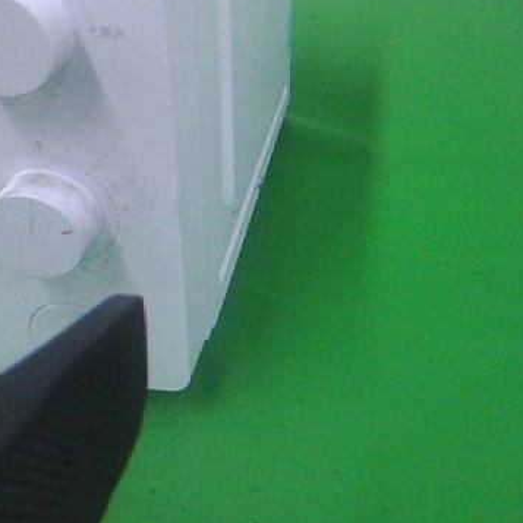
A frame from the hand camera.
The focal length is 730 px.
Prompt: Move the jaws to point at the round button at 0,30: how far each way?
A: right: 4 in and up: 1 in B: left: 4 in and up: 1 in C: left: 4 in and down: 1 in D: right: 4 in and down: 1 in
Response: B: left: 4 in and up: 1 in

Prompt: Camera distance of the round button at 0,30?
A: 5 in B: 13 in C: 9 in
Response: C: 9 in

